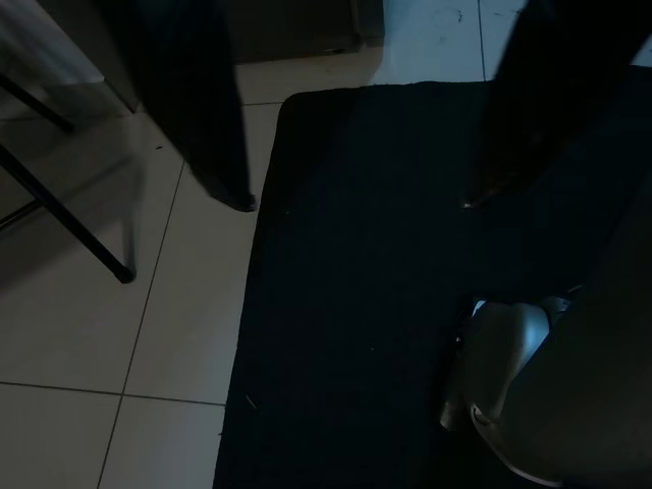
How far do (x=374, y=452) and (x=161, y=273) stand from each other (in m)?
0.466

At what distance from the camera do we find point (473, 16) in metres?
0.824

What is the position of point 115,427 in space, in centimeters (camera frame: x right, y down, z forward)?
(-33.4, 27.4, 62.8)

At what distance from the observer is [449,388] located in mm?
548

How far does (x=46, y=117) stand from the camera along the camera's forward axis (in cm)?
86.3

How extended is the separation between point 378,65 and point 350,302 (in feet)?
1.661

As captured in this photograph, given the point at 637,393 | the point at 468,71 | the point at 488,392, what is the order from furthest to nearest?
1. the point at 468,71
2. the point at 488,392
3. the point at 637,393

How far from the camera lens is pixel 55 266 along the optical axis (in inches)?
30.56

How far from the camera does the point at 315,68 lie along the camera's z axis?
2.777 ft

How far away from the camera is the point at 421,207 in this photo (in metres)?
0.668

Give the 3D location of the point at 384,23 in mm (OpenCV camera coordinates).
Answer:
(123, -495, 859)

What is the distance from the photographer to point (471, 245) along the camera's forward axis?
63.1 centimetres

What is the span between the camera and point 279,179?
0.740 meters

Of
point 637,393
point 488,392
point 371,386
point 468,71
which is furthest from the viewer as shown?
point 468,71

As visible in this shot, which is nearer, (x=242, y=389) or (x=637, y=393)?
(x=637, y=393)

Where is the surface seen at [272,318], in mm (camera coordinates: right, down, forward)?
(-87, 103, 640)

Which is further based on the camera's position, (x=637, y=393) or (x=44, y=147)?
(x=44, y=147)

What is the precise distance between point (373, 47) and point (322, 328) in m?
0.602

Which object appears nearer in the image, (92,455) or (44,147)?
(92,455)

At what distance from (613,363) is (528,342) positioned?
11.9 cm

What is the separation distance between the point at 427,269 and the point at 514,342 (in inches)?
15.47

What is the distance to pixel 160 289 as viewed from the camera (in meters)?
0.708

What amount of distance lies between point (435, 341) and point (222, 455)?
348 mm
